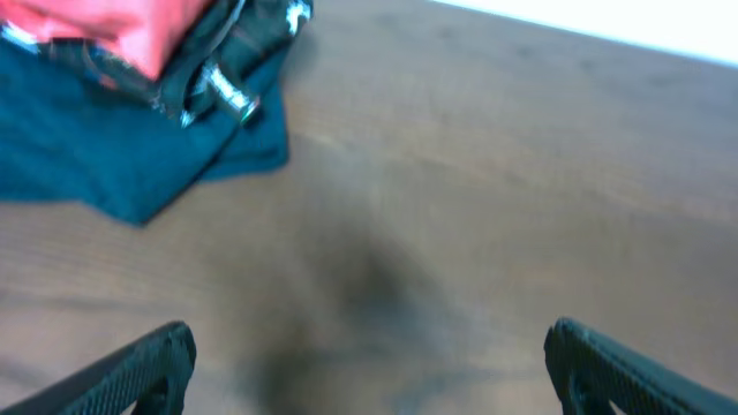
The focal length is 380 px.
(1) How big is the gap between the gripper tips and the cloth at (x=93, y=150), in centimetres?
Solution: It's 25.3 centimetres.
